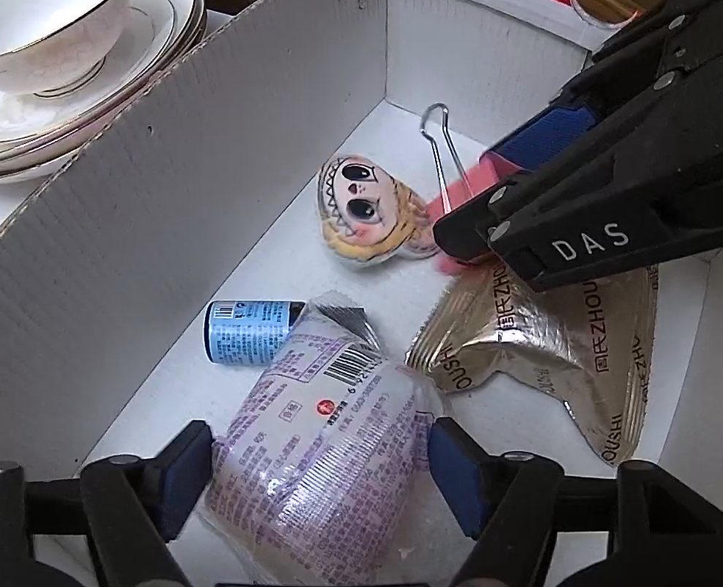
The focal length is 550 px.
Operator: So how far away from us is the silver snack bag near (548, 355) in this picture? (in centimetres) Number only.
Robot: 19.0
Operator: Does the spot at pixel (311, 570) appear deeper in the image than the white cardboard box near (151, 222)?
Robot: nope
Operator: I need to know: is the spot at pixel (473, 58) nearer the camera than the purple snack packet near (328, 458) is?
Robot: nope
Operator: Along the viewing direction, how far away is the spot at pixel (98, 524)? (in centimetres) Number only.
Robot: 7.2
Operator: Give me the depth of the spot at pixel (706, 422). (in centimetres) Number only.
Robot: 17.5
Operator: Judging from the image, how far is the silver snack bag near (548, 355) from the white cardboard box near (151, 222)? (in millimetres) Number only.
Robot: 146
